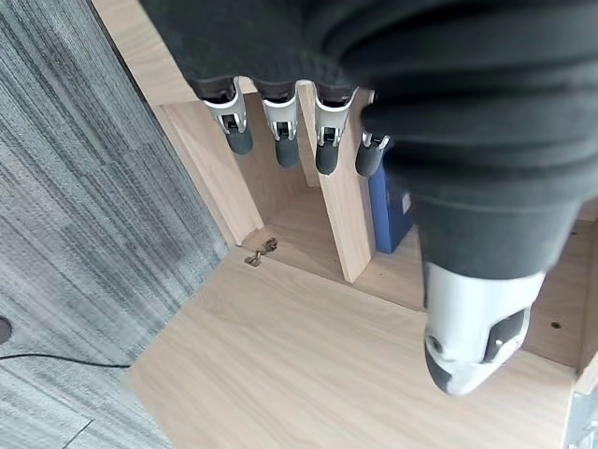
how far away is the point at (139, 306) from the camera in this shot 72.4 centimetres
Tell me which of the point at (112, 105) and the point at (320, 88) sits nearer to the lens. The point at (320, 88)
For this image, is the camera closer to the point at (235, 325) or not, when compared with the point at (249, 264)? Yes
